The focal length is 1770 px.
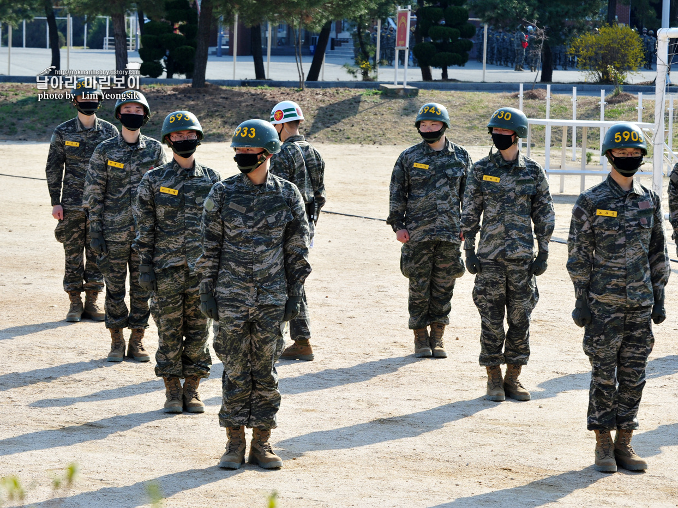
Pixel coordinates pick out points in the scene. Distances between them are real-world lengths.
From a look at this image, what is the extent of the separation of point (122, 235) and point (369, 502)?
605 centimetres

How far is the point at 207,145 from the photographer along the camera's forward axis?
46983mm

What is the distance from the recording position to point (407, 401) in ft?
46.4

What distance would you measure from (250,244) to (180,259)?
2.35 m

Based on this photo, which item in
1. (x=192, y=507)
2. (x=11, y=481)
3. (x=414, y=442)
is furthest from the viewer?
(x=414, y=442)

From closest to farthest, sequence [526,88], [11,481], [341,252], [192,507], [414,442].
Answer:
1. [11,481]
2. [192,507]
3. [414,442]
4. [341,252]
5. [526,88]

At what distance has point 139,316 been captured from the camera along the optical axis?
1557cm

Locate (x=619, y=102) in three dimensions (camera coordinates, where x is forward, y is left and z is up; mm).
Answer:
(55248, -8757, 4745)

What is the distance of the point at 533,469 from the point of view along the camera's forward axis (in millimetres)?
11419

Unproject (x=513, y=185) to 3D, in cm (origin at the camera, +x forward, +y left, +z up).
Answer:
(1410, -139, 55)

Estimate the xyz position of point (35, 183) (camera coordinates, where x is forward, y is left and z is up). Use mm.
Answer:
(35792, 6143, 1417)

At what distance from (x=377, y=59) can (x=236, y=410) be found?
189 feet

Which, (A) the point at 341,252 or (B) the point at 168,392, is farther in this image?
(A) the point at 341,252

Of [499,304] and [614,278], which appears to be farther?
[499,304]

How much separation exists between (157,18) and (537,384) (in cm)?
4492

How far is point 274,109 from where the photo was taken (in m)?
16.4

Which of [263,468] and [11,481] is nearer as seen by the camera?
[11,481]

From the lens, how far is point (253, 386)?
11.2m

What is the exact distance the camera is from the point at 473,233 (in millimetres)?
14615

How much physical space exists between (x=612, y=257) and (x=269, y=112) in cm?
4022

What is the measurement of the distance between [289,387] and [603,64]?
4863cm

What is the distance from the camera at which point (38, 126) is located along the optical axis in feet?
165

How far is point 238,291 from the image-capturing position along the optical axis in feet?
35.7
